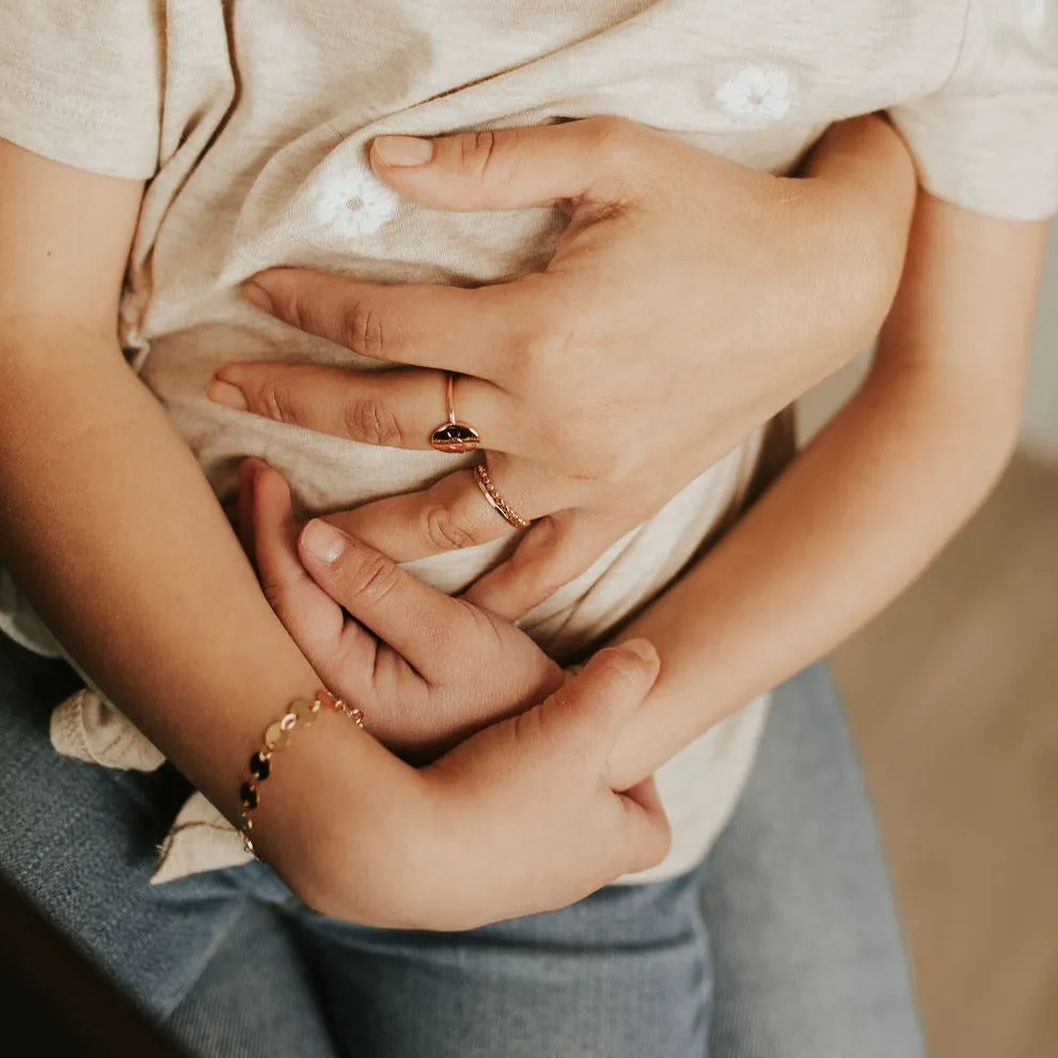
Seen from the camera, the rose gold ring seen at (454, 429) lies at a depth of 37.3 cm.
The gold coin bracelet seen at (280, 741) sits 36.6 cm from the camera.
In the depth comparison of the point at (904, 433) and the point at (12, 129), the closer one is the point at (12, 129).
